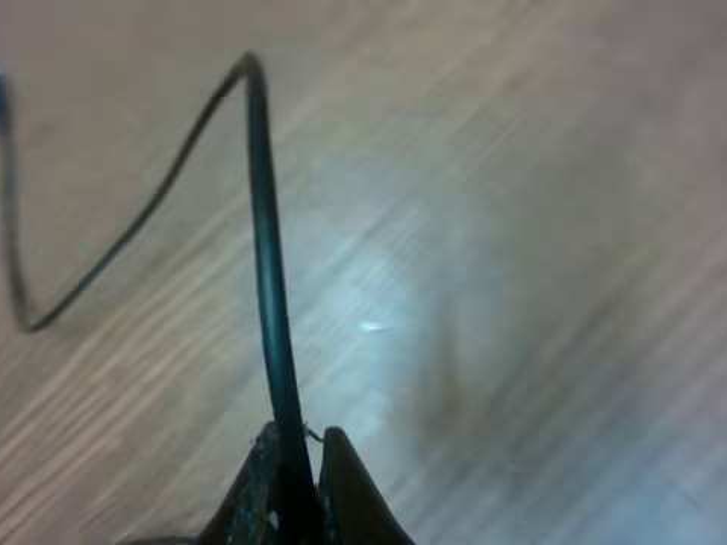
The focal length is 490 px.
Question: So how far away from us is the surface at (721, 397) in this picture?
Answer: about 21.8 cm

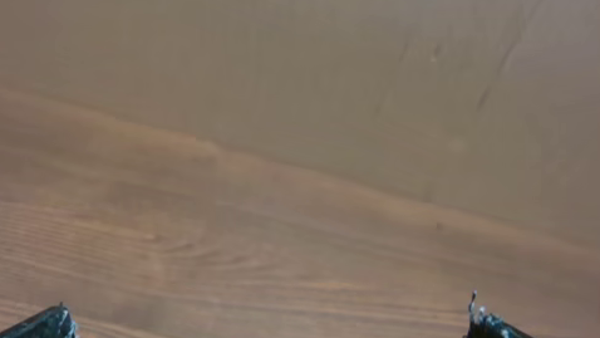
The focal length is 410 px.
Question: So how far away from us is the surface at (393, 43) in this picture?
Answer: about 59.6 cm

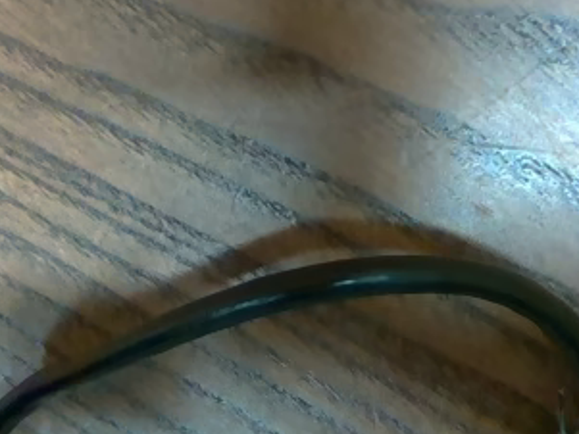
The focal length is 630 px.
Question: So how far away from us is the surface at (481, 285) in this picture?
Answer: about 9.6 cm

